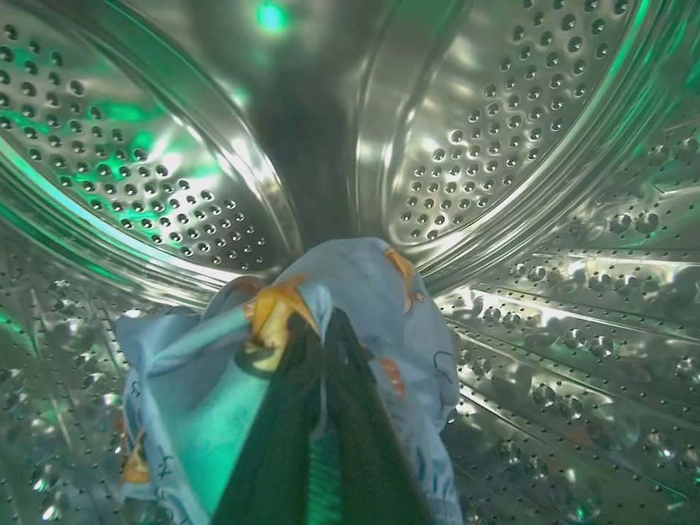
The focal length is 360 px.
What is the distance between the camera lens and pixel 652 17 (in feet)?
0.638

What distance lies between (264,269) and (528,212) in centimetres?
21.5

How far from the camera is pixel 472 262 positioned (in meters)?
0.293

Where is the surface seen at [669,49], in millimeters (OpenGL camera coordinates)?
(182, 122, -196)

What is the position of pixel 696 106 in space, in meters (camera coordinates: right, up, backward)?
(0.193, 0.087, -0.194)

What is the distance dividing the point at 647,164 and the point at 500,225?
0.314 ft

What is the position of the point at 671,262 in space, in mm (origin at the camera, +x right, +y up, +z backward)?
(183, 0, -203)

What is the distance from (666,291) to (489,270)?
0.110 metres

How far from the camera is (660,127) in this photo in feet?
0.691

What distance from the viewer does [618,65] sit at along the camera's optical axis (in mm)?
212

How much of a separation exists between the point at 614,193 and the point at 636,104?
0.181 feet

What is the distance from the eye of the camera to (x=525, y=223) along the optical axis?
271mm

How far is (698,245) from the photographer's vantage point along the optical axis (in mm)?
193

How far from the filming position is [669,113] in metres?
0.205

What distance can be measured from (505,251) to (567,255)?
4.2 centimetres

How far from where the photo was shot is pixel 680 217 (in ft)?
0.659

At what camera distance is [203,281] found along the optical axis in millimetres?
303
